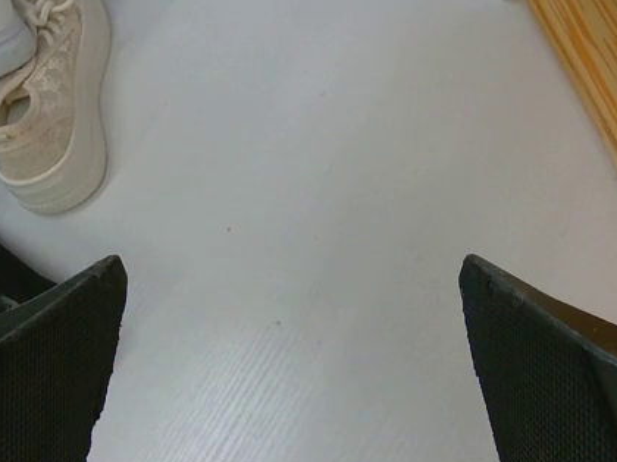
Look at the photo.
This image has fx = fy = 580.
Prompt: If the hand sits mid-frame, which side of it, right or left, has less room to spare because of the beige shoe @ (43,129)?
Response: left

Prompt: If the right half of the photo were blacked out, could you still see the beige shoe @ (43,129)?
Response: yes

